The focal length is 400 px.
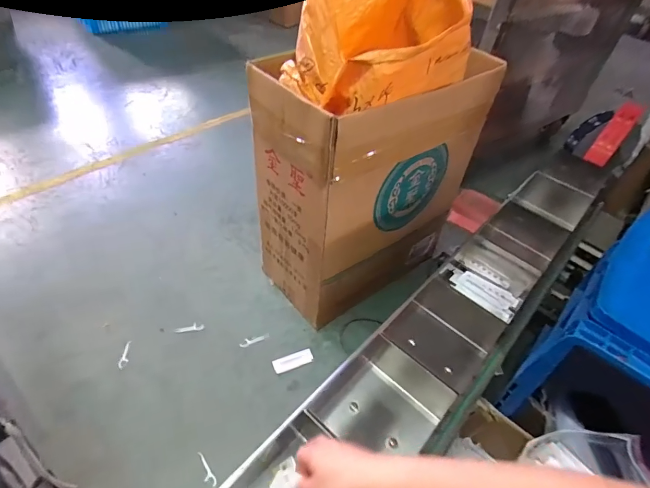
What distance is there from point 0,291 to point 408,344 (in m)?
1.060

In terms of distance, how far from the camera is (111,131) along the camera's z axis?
168.7cm

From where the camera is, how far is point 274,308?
1055 mm

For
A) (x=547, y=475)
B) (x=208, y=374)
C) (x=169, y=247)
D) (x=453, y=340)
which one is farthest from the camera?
(x=169, y=247)

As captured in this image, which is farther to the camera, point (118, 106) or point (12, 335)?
point (118, 106)

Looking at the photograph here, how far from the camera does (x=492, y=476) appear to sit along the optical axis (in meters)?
0.314

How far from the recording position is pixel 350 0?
0.784 metres

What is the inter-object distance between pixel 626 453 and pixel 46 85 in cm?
256.8

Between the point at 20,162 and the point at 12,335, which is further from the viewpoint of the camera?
the point at 20,162

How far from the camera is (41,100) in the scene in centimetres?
194.6

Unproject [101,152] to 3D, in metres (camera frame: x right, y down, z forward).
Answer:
(-0.874, -0.358, 1.550)

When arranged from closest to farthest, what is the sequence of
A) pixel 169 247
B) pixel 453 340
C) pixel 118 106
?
pixel 453 340 < pixel 169 247 < pixel 118 106

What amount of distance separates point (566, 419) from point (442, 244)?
0.765 m

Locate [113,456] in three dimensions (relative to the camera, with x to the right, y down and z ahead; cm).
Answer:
(-40.6, 40.7, 76.1)

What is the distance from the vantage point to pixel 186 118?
189.2cm

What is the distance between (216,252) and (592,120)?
5.440 ft

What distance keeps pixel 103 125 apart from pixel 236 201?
32.56 inches

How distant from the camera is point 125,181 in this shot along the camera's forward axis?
1428mm

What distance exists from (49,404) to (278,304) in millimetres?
546

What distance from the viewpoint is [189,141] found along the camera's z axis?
1.656 metres

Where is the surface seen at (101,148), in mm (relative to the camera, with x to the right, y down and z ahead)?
(-882, -377, 1569)

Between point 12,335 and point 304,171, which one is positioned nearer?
point 304,171

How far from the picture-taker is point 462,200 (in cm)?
156.7
